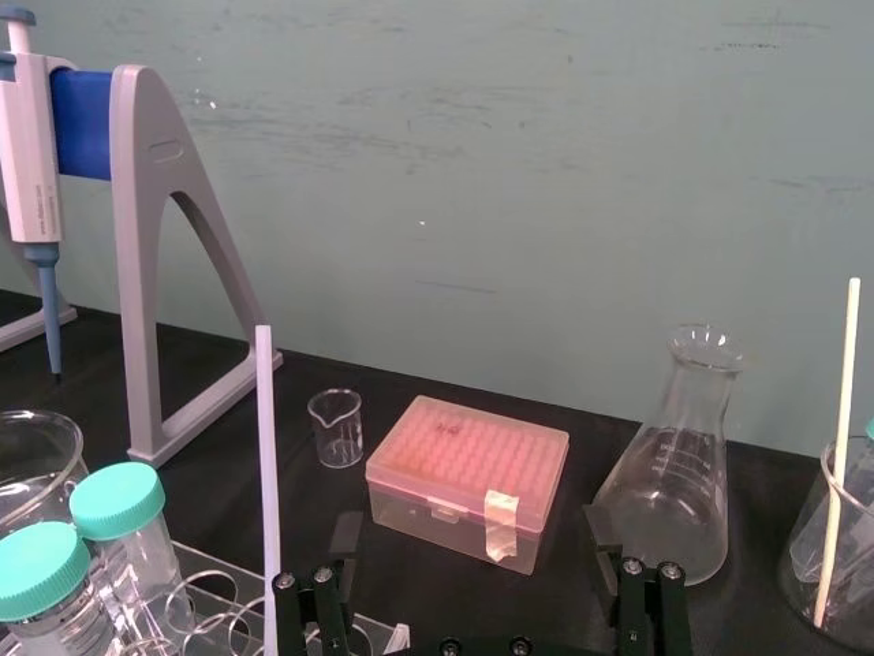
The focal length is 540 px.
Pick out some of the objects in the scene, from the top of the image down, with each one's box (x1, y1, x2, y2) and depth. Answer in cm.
pipette: [0, 5, 61, 380], 34.9 cm
pipette stand: [52, 66, 266, 466], 33.8 cm
pipette stand: [0, 205, 76, 353], 56.0 cm
glass erlenmeyer flask: [594, 324, 743, 585], 30.9 cm
small glass beaker: [307, 388, 363, 469], 42.0 cm
pink pipette tip box: [366, 396, 568, 574], 33.2 cm
small glass beaker: [0, 410, 87, 538], 29.0 cm
bottle with teal cap: [70, 462, 194, 651], 21.8 cm
bottle with teal cap: [0, 522, 123, 656], 19.5 cm

